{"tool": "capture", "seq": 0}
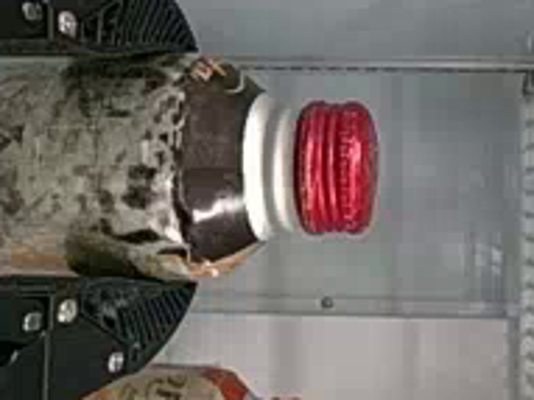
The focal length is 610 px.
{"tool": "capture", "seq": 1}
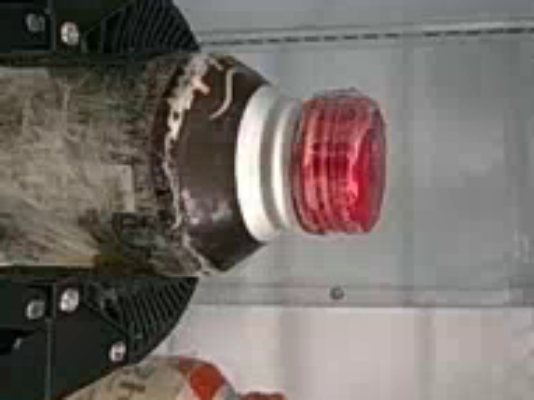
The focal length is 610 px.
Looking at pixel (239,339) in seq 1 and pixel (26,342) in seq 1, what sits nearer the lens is pixel (26,342) in seq 1.
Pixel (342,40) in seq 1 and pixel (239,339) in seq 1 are 8.9 inches apart.
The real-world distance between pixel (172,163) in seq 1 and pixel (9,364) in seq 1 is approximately 1.9 inches.
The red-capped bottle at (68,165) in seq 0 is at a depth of 6.1 inches.
